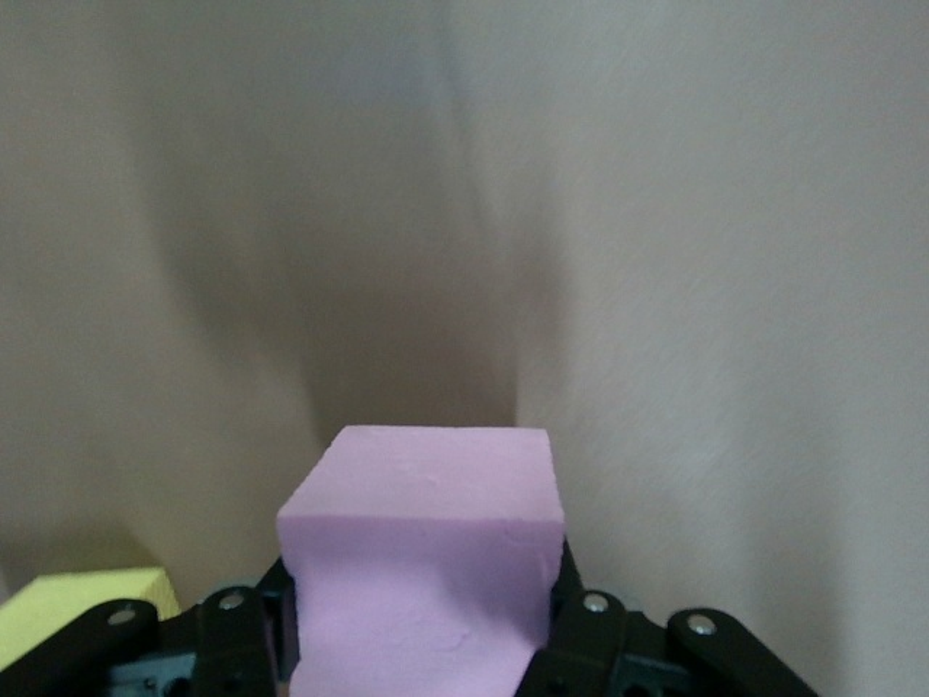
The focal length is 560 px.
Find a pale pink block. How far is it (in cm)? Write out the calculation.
Pixel: (421, 533)
Edge pixels: (285, 561), (559, 561)
Span in the image = 559 - 285 = 274 px
Physical span: about 6.0 cm
Distance from the camera = focal length * physical span / span in the image = 560 * 6.0 / 274 = 12.3 cm
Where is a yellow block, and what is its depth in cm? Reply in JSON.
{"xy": [55, 598], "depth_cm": 23.3}
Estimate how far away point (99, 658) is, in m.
0.095
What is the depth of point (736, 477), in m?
0.204
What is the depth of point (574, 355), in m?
0.200
